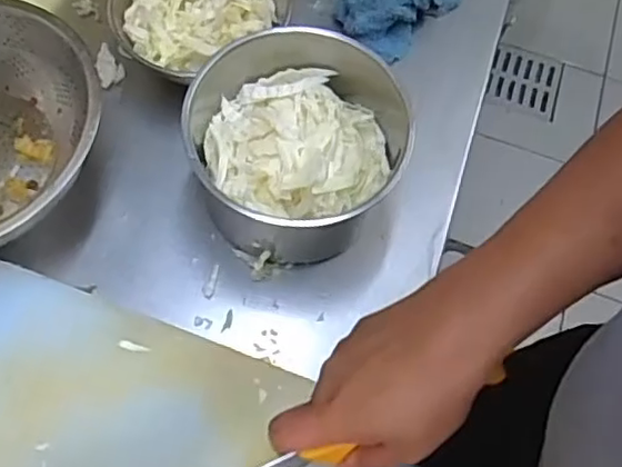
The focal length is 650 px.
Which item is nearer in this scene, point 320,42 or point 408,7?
point 320,42

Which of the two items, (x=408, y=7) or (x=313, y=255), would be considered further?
(x=408, y=7)

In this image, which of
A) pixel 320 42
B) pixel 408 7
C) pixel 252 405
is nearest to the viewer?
pixel 252 405

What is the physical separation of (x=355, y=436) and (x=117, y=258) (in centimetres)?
27.9

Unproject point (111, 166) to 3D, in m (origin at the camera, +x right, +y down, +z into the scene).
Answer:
(-0.186, -0.064, 0.602)

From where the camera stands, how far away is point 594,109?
1696mm

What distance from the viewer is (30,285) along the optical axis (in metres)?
0.520

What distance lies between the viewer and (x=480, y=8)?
2.300 ft

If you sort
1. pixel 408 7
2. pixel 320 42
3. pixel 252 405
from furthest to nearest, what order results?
pixel 408 7, pixel 320 42, pixel 252 405

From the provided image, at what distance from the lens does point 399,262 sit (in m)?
0.584

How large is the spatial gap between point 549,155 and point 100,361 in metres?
1.425

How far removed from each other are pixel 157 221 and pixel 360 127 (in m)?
0.197

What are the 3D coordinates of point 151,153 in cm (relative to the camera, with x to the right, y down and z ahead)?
(-15.0, -7.6, 60.5)

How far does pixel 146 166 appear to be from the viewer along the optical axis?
60.0 centimetres

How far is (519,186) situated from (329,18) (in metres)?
1.116

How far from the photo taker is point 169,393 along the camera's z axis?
0.507 m

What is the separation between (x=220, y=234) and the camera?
22.70 inches

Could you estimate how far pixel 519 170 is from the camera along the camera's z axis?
5.465 feet

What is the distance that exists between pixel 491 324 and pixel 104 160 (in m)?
0.394

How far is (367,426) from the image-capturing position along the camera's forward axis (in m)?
0.379

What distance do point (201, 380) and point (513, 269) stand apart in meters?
0.256

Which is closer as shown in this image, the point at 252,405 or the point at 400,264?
the point at 252,405

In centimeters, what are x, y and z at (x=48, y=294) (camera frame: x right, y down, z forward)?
(-20.5, 4.5, 51.7)
